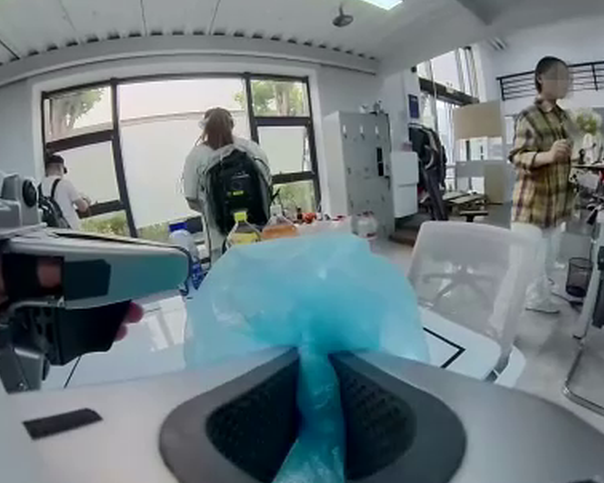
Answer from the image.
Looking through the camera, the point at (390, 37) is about eight feet away.
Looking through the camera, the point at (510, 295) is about two feet away.
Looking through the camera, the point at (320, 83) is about ten feet away.
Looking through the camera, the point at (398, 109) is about twelve feet away.
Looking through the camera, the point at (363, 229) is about ten feet away.
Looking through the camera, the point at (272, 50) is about eight feet away.
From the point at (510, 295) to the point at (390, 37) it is twelve feet.
